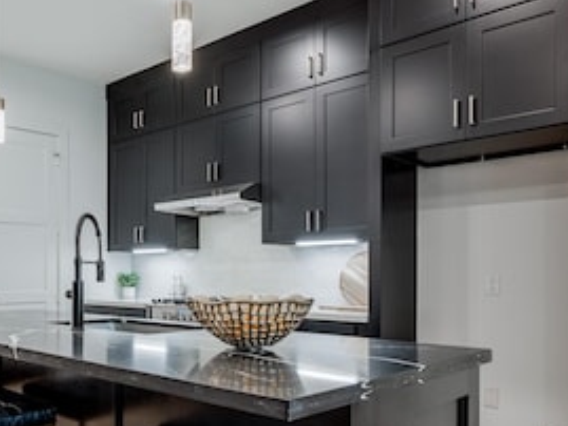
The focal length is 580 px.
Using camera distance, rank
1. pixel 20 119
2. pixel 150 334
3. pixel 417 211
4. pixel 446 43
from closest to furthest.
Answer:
pixel 150 334, pixel 446 43, pixel 417 211, pixel 20 119

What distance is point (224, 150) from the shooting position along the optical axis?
14.9 feet

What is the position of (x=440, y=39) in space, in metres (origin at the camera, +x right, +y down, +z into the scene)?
(0.72, -0.85, 3.31)

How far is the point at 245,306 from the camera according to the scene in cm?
155

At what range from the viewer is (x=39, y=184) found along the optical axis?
4788mm

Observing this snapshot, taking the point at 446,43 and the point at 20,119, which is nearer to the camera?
the point at 446,43

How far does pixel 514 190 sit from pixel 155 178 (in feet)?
8.96

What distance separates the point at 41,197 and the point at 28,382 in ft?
10.2

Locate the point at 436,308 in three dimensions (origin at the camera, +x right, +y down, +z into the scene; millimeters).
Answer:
(866, 601, 3766)

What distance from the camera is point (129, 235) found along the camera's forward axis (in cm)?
515

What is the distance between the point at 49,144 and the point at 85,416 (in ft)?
12.0

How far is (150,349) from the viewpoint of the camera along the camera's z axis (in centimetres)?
163

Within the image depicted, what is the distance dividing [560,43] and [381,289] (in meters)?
1.40

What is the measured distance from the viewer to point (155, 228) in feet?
16.3

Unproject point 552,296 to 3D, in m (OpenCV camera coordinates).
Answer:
(1.34, 0.46, 3.42)

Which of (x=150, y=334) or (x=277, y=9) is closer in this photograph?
(x=150, y=334)

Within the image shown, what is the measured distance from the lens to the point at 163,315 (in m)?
4.42

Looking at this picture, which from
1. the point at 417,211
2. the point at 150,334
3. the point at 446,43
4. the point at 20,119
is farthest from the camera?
the point at 20,119

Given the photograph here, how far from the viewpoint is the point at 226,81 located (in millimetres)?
4606

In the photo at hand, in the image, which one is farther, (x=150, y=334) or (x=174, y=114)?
(x=174, y=114)

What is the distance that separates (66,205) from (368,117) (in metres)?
2.82

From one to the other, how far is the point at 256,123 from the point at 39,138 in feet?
6.48

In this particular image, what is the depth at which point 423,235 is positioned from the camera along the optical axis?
3.86 metres
